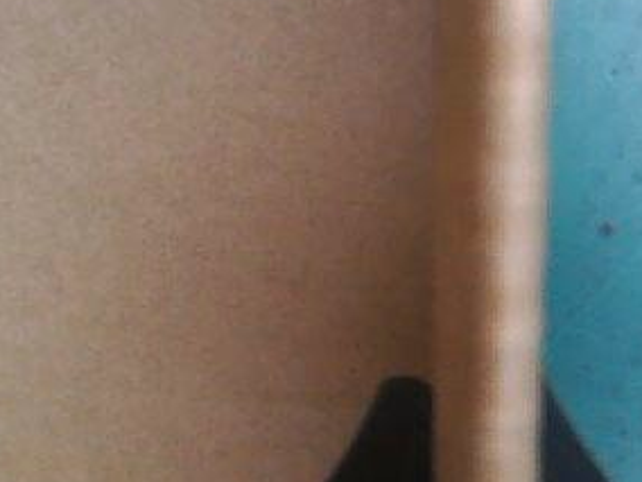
Q: How far does the point at 340,369 lie from the point of view of this shot? I need it in inches.
A: 6.6 inches
Q: What's the range from the camera to the point at 206,455? I need it in inches.
A: 6.9 inches
Q: Is the point at 129,345 farther from the camera than the point at 385,415? (yes/no)
A: yes
Q: Depth of the point at 175,1 from the viewer? I need it in inches.
A: 6.3 inches
Q: From the camera, how far is the point at 310,100? I need it in inches.
A: 6.3 inches
Q: How far is the point at 301,437 from me, looking through this camera? I need it in inches.
A: 6.8 inches
Q: So how far is the point at 175,1 from the point at 385,415? I need it in inches.
A: 3.0 inches
